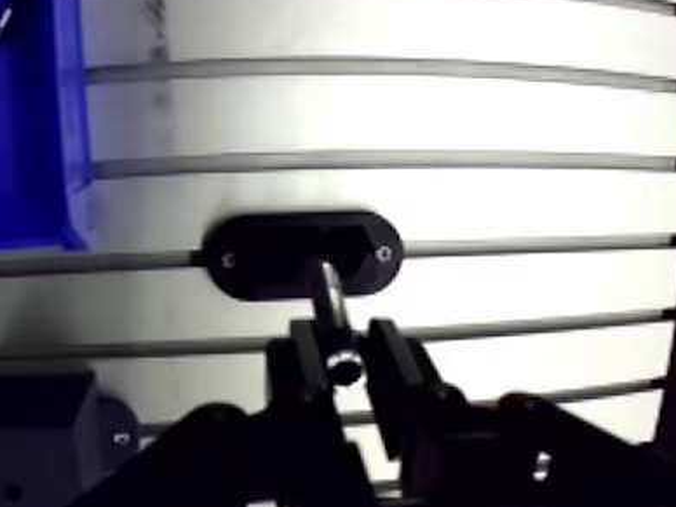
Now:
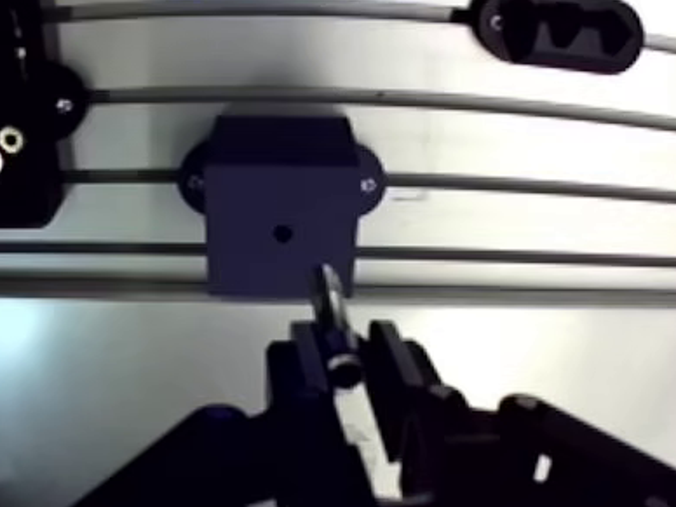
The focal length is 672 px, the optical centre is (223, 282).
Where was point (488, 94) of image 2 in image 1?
[231, 335]
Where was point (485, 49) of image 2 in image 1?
[223, 290]
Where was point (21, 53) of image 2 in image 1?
out of view
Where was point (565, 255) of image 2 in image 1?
hidden
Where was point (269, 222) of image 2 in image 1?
out of view
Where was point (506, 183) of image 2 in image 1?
hidden
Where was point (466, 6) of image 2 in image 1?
[199, 248]
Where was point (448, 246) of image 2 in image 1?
hidden
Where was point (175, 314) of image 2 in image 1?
out of view
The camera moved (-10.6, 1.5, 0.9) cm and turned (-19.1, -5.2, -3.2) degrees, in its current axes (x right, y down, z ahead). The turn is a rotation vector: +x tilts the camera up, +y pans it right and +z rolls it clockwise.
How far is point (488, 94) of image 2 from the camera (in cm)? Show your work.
Match in image 1: (231, 335)
Lens distortion: too large to triangulate
Depth ≈ 34.5 cm
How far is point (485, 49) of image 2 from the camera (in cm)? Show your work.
Match in image 1: (223, 290)
Lens distortion: too large to triangulate
Depth ≈ 32.8 cm
